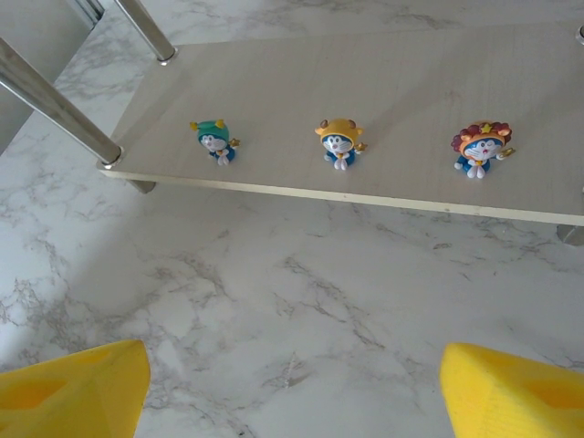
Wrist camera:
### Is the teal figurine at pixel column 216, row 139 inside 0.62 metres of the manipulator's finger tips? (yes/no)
Yes.

